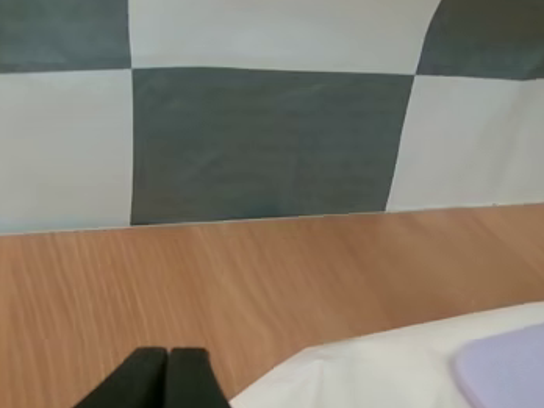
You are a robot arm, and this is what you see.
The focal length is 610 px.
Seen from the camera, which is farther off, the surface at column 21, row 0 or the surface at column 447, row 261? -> The surface at column 447, row 261, it's more distant.
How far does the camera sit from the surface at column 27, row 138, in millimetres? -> Maybe 287 mm.
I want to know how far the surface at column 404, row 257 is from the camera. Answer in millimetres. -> Roughly 345 mm.
